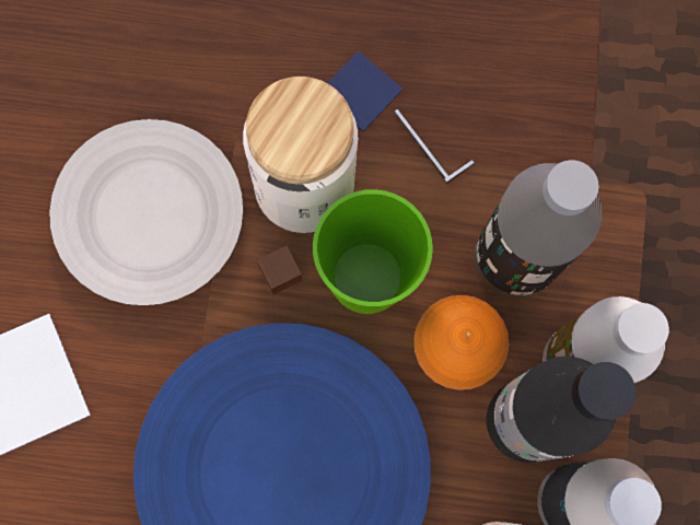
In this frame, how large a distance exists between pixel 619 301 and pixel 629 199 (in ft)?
0.547

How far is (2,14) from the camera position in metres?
0.844

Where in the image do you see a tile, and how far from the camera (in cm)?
(364, 89), 83.4 cm

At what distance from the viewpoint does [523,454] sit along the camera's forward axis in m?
0.719

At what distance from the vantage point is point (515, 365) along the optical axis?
792 mm

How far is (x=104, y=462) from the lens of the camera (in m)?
0.772

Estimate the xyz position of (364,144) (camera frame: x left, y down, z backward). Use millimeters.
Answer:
(-11, -91, -827)

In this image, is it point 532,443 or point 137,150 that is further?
point 137,150

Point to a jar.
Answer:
[300, 151]

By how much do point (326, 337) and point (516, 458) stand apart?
0.528ft

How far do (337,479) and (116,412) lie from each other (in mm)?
168

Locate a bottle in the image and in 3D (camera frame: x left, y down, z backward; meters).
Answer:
(598, 494), at (-0.150, 0.140, -0.645)

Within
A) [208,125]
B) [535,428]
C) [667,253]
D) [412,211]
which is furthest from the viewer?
[667,253]

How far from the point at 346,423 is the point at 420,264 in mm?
136

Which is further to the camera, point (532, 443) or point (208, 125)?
point (208, 125)

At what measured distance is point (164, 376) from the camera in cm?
78.6

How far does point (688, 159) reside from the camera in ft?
5.293

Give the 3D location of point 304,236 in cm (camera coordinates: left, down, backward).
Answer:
(3.4, -1.9, -81.0)

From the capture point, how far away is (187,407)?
2.516 feet

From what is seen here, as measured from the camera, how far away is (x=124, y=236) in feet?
2.635
